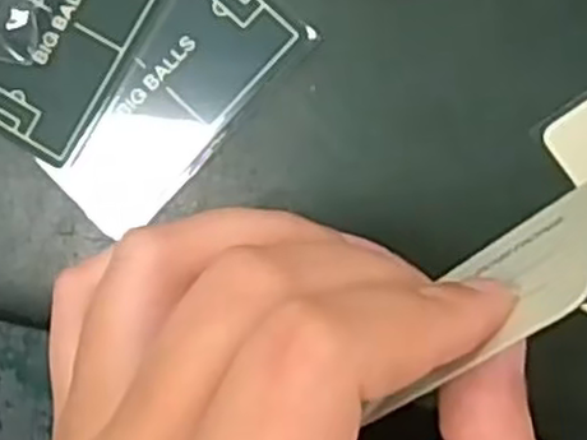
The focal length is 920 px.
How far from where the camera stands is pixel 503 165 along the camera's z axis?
281mm

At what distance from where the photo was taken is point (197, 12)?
0.283 m

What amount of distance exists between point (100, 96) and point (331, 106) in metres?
0.072

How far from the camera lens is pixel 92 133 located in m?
0.284

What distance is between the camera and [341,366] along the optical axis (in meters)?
0.136

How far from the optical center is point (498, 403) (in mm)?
167

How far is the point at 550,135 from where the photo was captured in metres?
0.280

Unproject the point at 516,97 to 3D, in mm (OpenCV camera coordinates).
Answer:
(65, -37, 281)

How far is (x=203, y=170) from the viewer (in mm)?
284

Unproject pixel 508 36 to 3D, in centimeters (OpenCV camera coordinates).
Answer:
(6.3, -5.5, 28.2)

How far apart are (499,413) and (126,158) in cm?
15.5

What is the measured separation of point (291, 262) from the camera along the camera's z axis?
154 mm

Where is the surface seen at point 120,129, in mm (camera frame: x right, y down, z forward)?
(-54, -28, 284)

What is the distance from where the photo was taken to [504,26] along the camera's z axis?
0.282m
